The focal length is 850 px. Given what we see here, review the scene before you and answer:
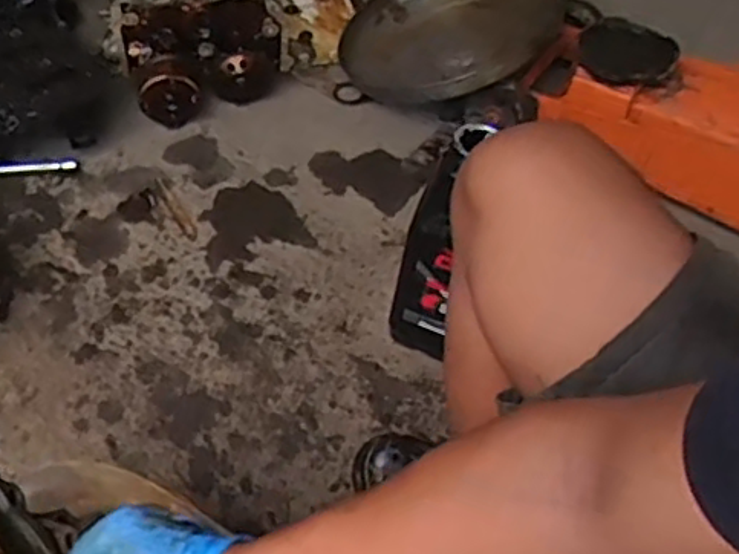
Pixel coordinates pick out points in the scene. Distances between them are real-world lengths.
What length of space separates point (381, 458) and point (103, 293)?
0.377m

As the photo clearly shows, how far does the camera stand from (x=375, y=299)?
3.242 feet

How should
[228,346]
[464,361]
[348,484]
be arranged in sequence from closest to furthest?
[464,361], [348,484], [228,346]

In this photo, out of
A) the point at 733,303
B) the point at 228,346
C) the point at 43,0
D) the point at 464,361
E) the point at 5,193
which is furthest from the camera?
the point at 43,0

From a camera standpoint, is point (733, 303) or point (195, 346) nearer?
point (733, 303)

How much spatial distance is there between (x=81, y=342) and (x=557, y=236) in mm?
605

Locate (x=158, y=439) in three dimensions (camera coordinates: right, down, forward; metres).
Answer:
(-0.217, 0.167, 0.867)

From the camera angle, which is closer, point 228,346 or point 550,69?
point 228,346

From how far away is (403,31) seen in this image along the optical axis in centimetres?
126.8

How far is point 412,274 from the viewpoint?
0.844m

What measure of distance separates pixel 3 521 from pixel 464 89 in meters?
0.748

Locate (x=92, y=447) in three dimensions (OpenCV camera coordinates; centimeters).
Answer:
(-28.3, 17.4, 85.7)

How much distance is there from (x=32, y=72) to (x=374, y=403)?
0.632 meters

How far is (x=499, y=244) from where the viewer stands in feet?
1.690

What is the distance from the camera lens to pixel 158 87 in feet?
3.573

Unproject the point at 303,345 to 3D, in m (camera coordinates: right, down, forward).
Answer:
(-0.074, 0.075, 0.947)

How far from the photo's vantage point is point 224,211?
1.050 meters

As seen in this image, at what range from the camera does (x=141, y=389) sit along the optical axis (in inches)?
35.33

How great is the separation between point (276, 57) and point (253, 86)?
51 millimetres

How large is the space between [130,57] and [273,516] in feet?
2.050

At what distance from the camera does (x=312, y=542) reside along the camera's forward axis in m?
0.477

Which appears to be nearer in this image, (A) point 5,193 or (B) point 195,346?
(B) point 195,346

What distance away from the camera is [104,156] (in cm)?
106.6
